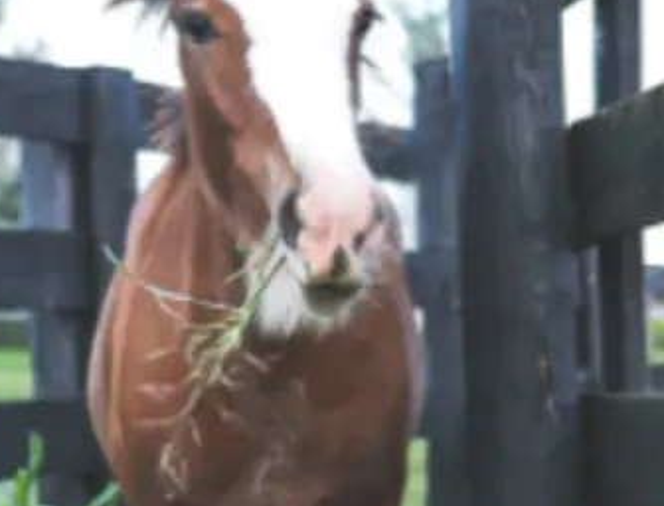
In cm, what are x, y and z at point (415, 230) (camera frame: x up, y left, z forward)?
(7, -27, 419)

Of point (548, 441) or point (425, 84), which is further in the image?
point (425, 84)

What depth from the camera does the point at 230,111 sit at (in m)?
2.02

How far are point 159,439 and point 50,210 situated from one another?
1413 mm

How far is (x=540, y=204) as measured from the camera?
2.06m

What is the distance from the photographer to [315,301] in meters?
1.82

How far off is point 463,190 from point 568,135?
0.20 metres

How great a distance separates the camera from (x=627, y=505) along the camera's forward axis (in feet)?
6.16

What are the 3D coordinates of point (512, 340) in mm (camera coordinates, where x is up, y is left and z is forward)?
(-140, -286, 2067)

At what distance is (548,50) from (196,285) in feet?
2.30

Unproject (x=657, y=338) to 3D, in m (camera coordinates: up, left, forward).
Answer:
(-0.39, -1.48, 5.98)

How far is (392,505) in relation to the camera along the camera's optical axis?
2.32m

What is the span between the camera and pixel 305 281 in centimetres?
177

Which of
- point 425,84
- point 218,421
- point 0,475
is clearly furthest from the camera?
point 425,84

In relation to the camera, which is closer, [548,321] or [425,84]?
[548,321]

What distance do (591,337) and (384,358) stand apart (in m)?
2.72

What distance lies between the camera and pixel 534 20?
2081 millimetres

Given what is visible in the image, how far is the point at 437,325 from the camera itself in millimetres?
4086

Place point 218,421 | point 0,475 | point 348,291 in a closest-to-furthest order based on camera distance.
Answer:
1. point 348,291
2. point 218,421
3. point 0,475

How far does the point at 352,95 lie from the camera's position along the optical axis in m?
2.08

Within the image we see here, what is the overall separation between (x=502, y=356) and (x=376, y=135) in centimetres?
137

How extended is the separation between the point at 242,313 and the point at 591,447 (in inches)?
22.8

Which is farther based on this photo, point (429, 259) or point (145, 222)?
point (429, 259)
